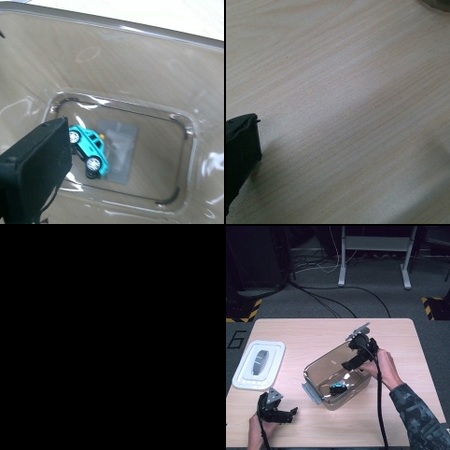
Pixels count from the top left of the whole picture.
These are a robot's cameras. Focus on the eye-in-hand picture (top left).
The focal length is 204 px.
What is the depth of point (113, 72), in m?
0.213
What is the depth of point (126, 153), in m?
0.252
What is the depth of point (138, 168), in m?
0.247
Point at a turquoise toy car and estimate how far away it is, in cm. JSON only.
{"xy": [89, 150], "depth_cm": 21.2}
